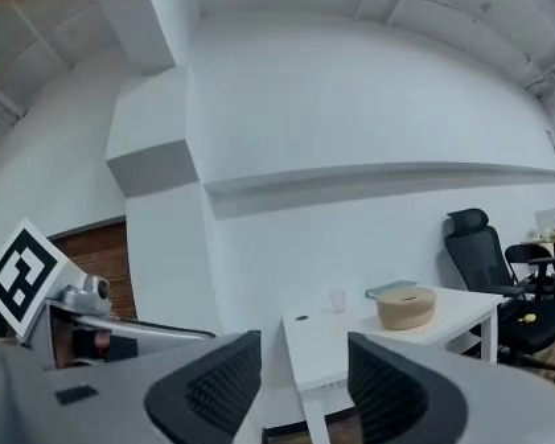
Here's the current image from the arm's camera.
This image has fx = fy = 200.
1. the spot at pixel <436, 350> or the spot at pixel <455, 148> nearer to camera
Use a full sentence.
Weighing the spot at pixel <436, 350> against the spot at pixel <455, 148> for camera distance, the nearer is the spot at pixel <436, 350>.
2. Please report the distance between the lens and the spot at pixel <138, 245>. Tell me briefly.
The spot at pixel <138, 245> sits 875 mm from the camera.
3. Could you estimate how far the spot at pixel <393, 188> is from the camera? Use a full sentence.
The depth at the spot at pixel <393, 188> is 1163 mm.
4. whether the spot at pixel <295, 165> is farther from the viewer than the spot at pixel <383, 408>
Yes
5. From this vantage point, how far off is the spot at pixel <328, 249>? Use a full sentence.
From the look of it, the spot at pixel <328, 249> is 1081 mm from the camera.
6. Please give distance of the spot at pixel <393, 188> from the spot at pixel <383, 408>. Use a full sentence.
The spot at pixel <393, 188> and the spot at pixel <383, 408> are 1344 mm apart.
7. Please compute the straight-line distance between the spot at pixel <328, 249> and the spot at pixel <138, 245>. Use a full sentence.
Between the spot at pixel <328, 249> and the spot at pixel <138, 245>, the distance is 982 mm.
